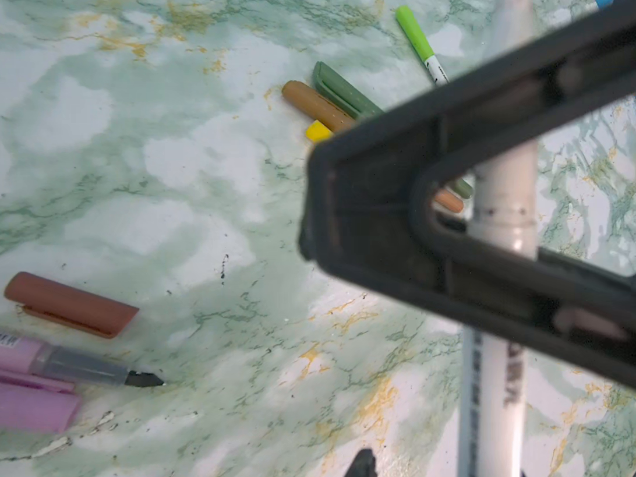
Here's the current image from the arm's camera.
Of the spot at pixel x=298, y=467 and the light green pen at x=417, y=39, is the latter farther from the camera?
Yep.
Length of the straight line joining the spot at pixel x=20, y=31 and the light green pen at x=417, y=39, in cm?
~22.8 centimeters.
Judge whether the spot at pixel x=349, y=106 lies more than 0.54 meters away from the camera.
Nope.
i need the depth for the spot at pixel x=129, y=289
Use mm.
~210 millimeters.
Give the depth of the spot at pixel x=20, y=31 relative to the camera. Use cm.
~22.4 centimeters.
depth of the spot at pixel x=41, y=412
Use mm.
~182 millimeters.
